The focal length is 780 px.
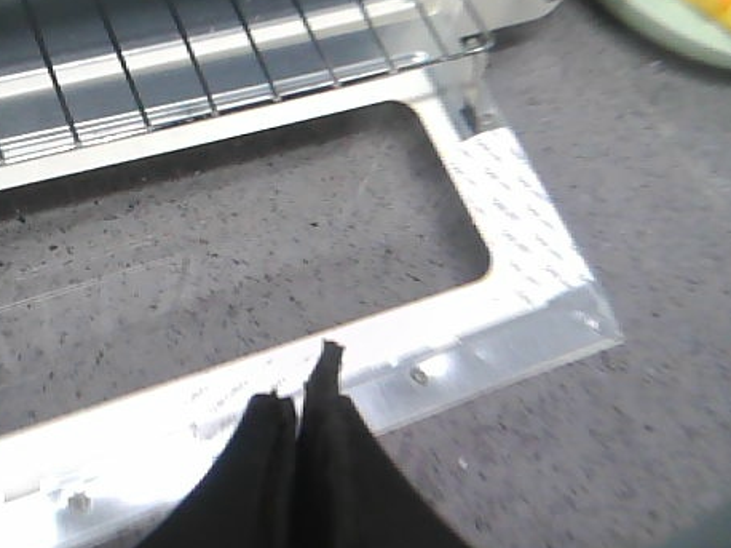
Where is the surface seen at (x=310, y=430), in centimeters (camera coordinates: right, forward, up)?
(-0.8, 11.6, -2.3)

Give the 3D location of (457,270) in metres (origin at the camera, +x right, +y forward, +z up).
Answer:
(0.039, 0.336, 0.001)

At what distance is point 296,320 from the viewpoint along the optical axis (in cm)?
31.1

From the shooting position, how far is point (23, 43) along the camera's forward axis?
0.291 m

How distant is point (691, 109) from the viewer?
0.417 metres

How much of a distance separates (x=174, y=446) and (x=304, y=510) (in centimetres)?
15.1

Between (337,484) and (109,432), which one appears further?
(109,432)

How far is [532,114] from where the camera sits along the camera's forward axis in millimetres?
392

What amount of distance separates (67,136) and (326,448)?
220 mm

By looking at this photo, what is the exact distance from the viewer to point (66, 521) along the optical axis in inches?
8.97

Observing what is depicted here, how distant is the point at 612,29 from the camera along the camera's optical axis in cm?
43.3

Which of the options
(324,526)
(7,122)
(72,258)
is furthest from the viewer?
(72,258)

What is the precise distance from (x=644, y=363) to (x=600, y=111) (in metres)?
0.135

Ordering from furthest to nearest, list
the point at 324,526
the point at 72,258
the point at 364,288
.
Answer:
the point at 364,288
the point at 72,258
the point at 324,526

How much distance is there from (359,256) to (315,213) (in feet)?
0.090

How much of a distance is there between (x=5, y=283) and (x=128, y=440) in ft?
0.306

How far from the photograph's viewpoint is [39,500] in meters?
0.228

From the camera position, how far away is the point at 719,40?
434 millimetres

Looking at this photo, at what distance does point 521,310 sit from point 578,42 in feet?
0.634

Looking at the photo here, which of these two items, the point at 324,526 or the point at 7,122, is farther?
the point at 7,122

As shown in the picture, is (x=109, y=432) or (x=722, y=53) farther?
(x=722, y=53)

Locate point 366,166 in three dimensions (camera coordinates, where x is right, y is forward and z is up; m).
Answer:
(0.000, 0.353, 0.048)

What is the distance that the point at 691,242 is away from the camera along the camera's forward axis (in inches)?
14.77
